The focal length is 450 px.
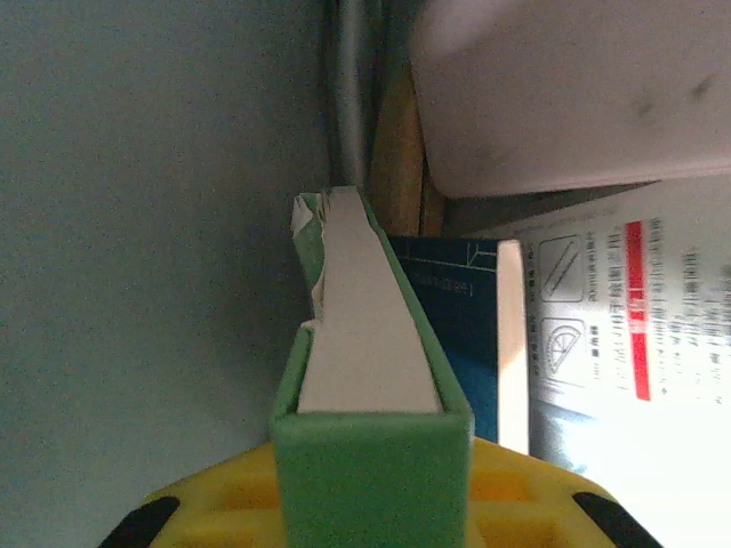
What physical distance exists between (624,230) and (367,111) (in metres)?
0.162

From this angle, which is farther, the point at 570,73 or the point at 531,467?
the point at 570,73

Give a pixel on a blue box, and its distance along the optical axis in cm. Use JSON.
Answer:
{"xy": [456, 325], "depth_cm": 18.1}

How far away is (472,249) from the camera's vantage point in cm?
17.0

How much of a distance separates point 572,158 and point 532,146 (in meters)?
0.018

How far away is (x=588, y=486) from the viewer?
0.064m

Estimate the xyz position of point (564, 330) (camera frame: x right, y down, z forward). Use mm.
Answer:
(73, 21, 165)

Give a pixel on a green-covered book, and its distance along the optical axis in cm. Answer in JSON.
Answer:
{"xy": [371, 377], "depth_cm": 5.7}

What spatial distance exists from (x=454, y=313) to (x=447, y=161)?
77mm

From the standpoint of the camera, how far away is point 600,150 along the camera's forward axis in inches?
5.34

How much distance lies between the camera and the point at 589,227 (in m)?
0.152

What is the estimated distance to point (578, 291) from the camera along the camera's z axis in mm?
158

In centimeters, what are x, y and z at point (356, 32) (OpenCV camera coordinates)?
(-0.7, -13.3, 24.4)

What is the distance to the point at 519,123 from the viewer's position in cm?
16.3

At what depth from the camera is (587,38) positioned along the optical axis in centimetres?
13.5

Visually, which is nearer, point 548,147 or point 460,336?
point 548,147

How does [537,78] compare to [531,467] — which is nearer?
[531,467]

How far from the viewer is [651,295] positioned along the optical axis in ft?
0.438

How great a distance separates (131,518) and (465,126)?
0.181 metres
